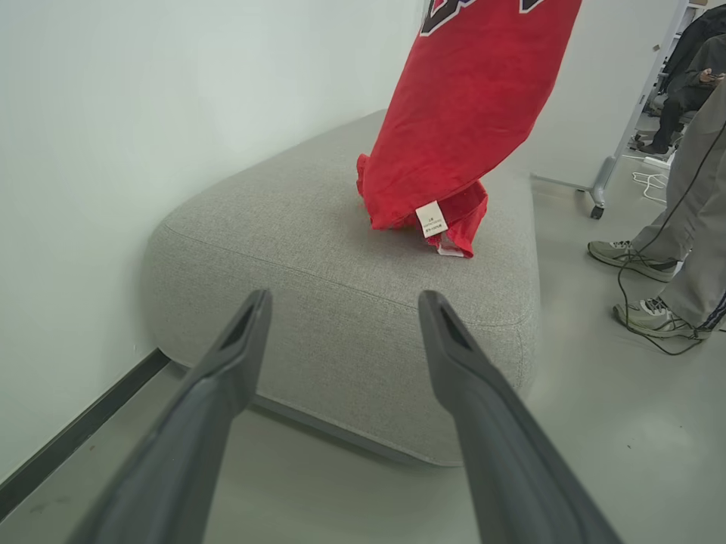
> Estimate the distance that separates the surface at (27,251) and the surface at (658,165).
313 cm
> Is the surface at (658,165) further back in the scene than the surface at (395,366)? (Y/N)
Y
> depth from camera for the surface at (226,233)
48 cm
> Is it the case that the surface at (336,256) lies farther from the camera than the surface at (282,79)? (Y/N)
N
> Camera-to-surface at (27,251) range?
40 cm
> How far is the surface at (55,502) from where the picture was taken?
46 cm
